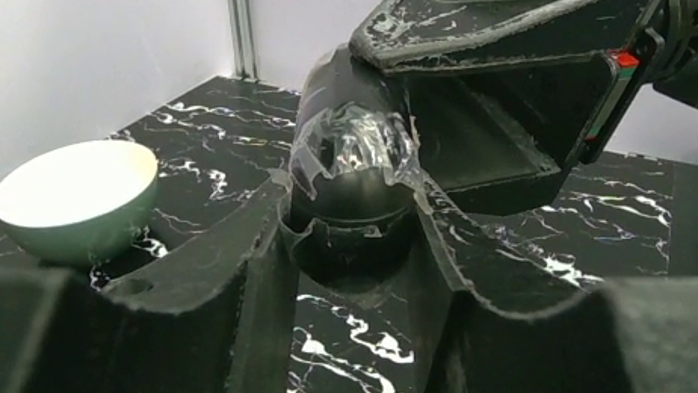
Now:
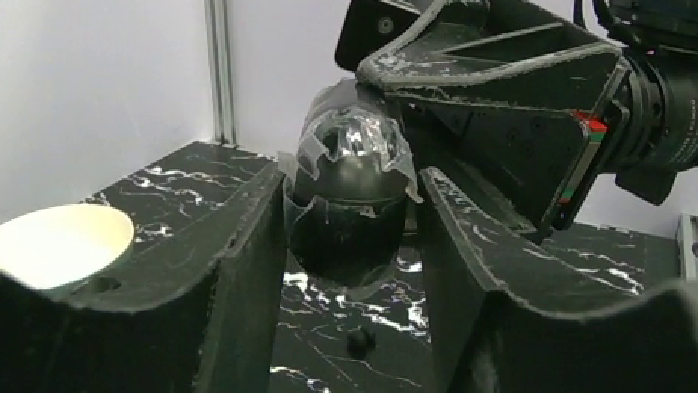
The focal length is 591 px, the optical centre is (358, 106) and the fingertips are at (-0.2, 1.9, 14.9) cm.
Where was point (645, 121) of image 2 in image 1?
[684, 32]
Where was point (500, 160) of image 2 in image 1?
[522, 93]
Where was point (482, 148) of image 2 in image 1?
[502, 79]
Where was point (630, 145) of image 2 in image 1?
[667, 58]
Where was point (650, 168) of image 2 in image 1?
[691, 73]
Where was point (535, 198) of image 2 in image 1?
[559, 137]
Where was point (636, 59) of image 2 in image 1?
out of view
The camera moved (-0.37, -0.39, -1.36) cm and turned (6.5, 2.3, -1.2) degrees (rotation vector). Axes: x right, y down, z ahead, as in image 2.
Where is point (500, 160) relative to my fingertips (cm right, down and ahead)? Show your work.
In image 1: (522, 93)
Lens distortion: small
With the camera's turn undone = (522, 93) rotated by (-6.5, -2.3, 1.2) degrees = (497, 163)
Parallax in x = 497 - 500 = -3 px, too small to triangulate
Estimated depth ~ 21.3 cm
Right of the camera = (x - centre x) * depth / focal length = (500 - 358) * 21.3 / 591 = 5.1 cm
Down from the camera = (y - centre y) * depth / focal length = (160 - 106) * 21.3 / 591 = 1.9 cm
From the fingertips = (right, down, depth) - fingertips = (5.1, 1.9, 21.3) - (-0.2, 1.9, 14.9) = (5.3, 0.0, 6.4) cm
Is that point where the fingertips would close? no
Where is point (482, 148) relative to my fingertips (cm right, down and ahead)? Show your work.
In image 1: (502, 79)
Lens distortion: small
With the camera's turn undone = (502, 79) rotated by (-6.5, -2.3, 1.2) degrees = (477, 149)
Parallax in x = 477 - 482 = -5 px, too small to triangulate
Estimated depth ~ 22.2 cm
Right of the camera = (x - centre x) * depth / focal length = (482 - 358) * 22.2 / 591 = 4.7 cm
Down from the camera = (y - centre y) * depth / focal length = (148 - 106) * 22.2 / 591 = 1.6 cm
From the fingertips = (right, down, depth) - fingertips = (4.7, 1.6, 22.2) - (-0.2, 1.9, 14.9) = (4.9, -0.3, 7.3) cm
Is that point where the fingertips would close? no
